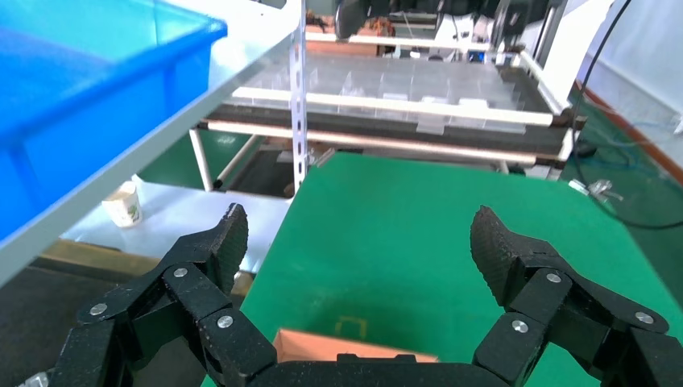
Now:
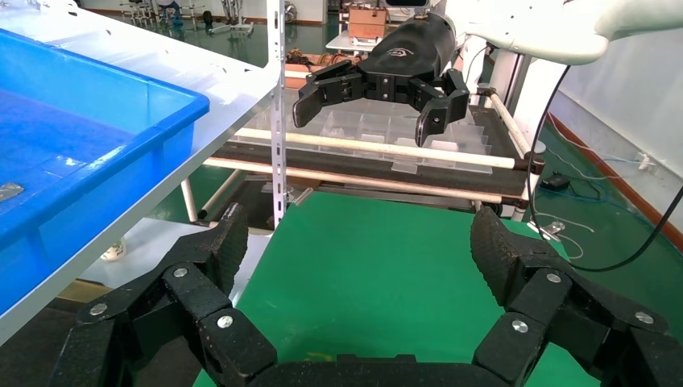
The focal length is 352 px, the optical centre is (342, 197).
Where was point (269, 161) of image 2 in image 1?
[287, 122]
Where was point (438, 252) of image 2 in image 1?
[473, 213]
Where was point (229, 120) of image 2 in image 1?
[248, 59]
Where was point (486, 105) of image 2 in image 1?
[514, 63]
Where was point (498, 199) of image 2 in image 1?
[532, 160]
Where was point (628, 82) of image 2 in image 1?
[667, 39]
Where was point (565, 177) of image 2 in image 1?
[591, 144]
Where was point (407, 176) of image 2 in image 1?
[433, 137]
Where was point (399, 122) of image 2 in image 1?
[423, 81]
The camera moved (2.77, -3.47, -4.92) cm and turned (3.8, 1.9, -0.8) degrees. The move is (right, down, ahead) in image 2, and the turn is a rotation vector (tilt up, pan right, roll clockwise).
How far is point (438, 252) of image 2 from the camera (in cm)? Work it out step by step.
Same point in image 1: (473, 213)
Lens distortion: small
With the camera's turn undone = (473, 213) rotated by (-3.8, -1.9, 0.8) degrees = (460, 238)
Shift in x = 460 - 438 = 22 px
Pixels from centre = 460 - 342 = 118 px
Depth = (focal length · move right - pixels from centre · move ahead) / shift = (352 · 2.77 - 118 · (-4.92)) / 22 = (975.04 - (-580.56)) / 22 = 1555.6 / 22 = 70.7 cm
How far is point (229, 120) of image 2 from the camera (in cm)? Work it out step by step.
Same point in image 1: (248, 59)
Lens distortion: small
With the camera's turn undone = (248, 59) rotated by (-3.8, -1.9, 0.8) degrees = (240, 83)
Shift in y = 83 - 120 = -37 px
Pixels from centre = 83 - 197 = -114 px
Depth = (focal length · move down - pixels from centre · move ahead) / shift = (352 · (-3.47) - (-114) · (-4.92)) / (-37) = (-1221.44 - 560.88) / (-37) = -1782.32 / (-37) = 48.2 cm
